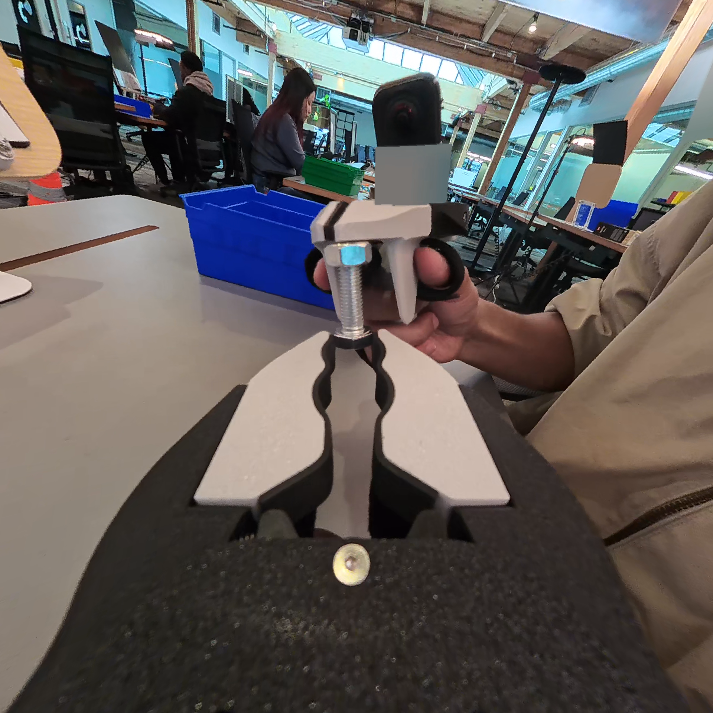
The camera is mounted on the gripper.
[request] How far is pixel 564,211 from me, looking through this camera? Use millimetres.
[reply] 3428
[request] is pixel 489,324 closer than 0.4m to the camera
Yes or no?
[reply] yes
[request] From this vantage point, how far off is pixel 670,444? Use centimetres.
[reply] 22.5
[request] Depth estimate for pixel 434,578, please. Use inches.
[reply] 1.9
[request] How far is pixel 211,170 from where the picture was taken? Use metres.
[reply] 3.378
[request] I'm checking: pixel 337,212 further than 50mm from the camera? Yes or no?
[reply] yes
